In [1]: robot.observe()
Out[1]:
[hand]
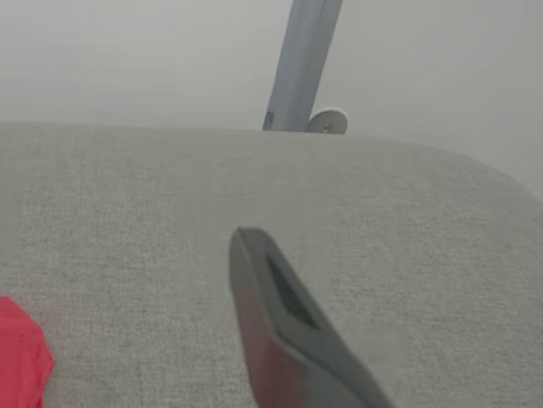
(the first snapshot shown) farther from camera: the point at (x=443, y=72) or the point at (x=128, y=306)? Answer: point at (x=443, y=72)
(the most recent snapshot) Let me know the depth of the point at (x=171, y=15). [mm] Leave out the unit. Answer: 565
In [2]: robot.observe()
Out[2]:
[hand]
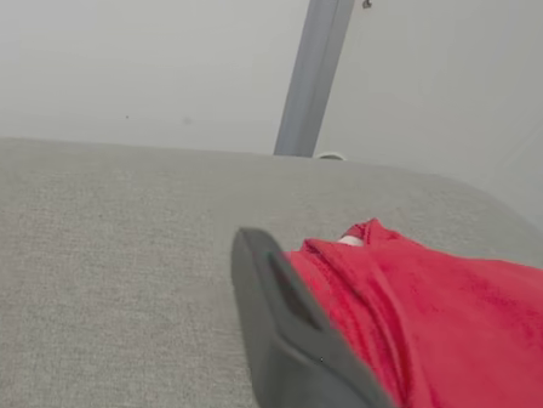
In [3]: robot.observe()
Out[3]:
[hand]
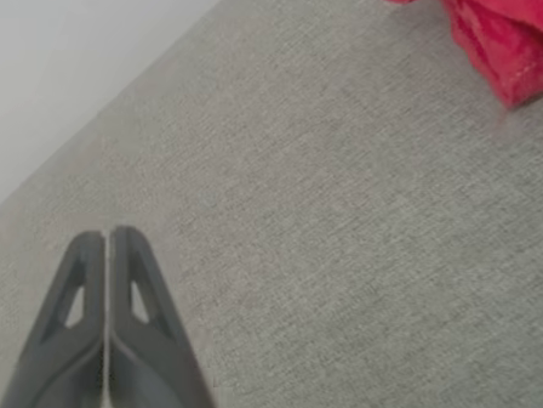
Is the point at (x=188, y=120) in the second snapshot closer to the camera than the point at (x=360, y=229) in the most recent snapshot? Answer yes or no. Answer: No.
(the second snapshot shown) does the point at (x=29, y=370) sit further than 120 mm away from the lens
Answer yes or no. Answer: Yes.
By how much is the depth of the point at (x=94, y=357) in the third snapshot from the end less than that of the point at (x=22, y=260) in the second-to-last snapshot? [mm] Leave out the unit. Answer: 48
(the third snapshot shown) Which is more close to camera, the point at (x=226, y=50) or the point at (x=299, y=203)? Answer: point at (x=299, y=203)
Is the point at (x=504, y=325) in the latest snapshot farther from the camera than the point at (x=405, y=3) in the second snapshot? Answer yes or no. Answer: No.
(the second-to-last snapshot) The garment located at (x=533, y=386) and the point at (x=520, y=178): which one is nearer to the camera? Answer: garment located at (x=533, y=386)
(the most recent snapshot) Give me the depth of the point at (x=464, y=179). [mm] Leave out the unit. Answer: 222
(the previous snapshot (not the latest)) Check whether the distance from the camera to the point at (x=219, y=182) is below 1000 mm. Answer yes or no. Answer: Yes.
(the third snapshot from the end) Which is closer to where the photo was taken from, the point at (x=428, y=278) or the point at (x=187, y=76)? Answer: point at (x=428, y=278)
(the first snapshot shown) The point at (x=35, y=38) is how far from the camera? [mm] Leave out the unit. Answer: 534
